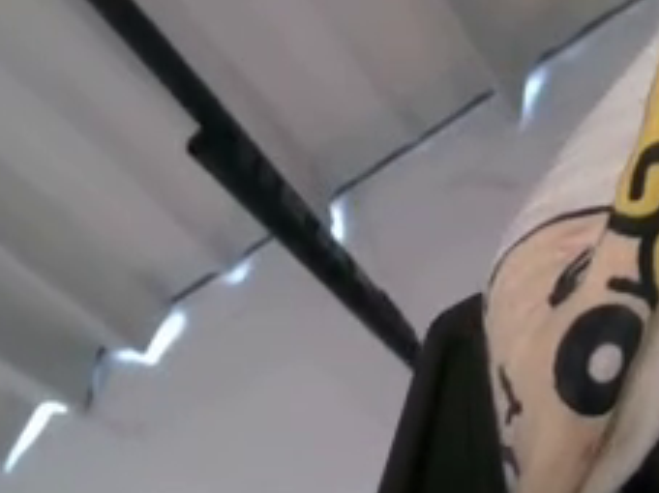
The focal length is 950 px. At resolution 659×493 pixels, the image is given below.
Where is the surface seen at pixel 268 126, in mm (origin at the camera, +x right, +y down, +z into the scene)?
(-92, -187, 1546)

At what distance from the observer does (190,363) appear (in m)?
1.626

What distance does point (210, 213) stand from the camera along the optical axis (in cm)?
164.1

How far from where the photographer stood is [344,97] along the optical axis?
156.3cm

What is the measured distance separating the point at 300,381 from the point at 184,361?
0.841ft

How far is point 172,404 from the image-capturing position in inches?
62.84

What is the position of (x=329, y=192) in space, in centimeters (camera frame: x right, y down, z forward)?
(0.5, -8.8, 164.9)

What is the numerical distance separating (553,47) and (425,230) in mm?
382

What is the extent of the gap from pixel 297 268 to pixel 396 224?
188mm

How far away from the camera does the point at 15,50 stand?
4.490 feet

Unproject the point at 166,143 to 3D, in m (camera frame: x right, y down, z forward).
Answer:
(-0.247, -0.155, 1.527)

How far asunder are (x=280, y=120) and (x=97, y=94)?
11.14 inches

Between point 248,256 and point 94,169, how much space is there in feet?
1.007

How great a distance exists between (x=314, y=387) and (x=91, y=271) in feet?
1.467

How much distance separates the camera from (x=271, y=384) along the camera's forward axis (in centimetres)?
150.7

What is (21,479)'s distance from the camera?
168.0 cm

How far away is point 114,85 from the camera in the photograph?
4.727ft

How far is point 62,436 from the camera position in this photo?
1.691 metres
